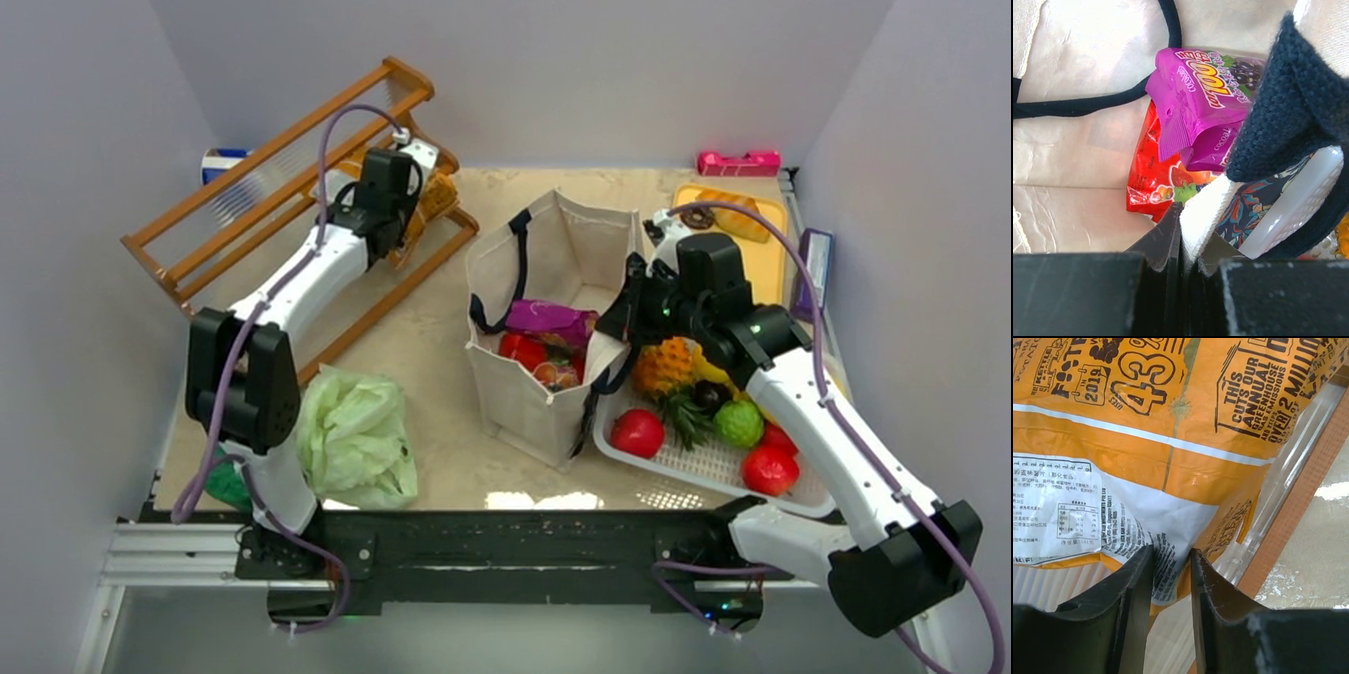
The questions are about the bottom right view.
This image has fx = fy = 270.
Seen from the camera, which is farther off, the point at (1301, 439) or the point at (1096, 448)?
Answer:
point at (1301, 439)
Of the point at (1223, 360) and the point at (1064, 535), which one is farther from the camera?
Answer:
point at (1064, 535)
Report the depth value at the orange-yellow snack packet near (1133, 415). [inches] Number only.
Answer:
4.8
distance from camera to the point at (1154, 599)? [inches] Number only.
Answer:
5.6
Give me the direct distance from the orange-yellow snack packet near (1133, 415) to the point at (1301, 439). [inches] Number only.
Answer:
7.9
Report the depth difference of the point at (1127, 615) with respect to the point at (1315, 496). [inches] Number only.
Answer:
-7.2
